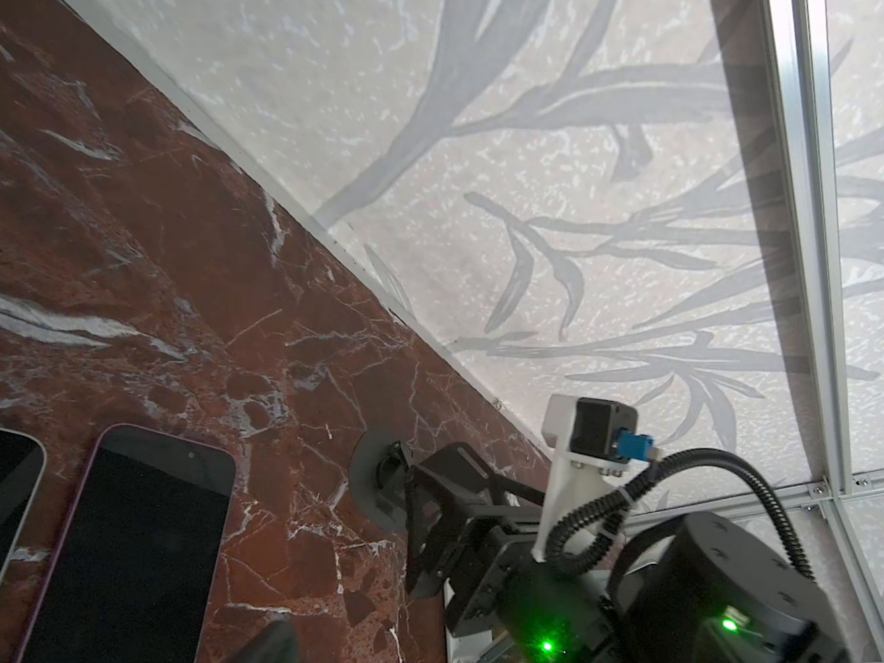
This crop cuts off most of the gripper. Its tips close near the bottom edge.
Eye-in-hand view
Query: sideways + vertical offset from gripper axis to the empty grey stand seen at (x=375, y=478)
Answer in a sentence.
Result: Shift 10.3 cm left and 14.9 cm down.
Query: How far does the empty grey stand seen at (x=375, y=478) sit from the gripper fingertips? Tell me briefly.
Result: 31.4 cm, roughly.
